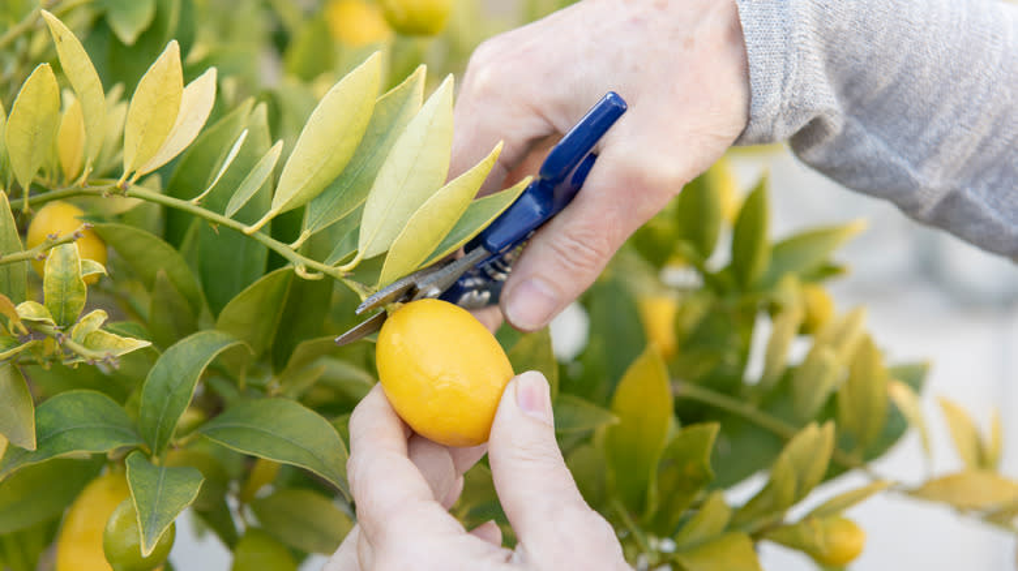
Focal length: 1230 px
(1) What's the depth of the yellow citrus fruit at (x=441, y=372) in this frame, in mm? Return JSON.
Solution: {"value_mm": 378}
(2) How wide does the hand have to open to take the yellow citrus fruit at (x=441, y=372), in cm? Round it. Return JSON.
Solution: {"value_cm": 4}
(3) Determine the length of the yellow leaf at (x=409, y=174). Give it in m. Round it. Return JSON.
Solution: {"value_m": 0.06}
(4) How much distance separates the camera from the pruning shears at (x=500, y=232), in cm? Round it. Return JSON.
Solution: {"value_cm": 43}
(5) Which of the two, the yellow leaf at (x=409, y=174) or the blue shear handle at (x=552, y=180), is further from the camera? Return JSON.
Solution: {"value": "blue shear handle"}
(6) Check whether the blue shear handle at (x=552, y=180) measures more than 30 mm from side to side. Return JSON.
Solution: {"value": false}
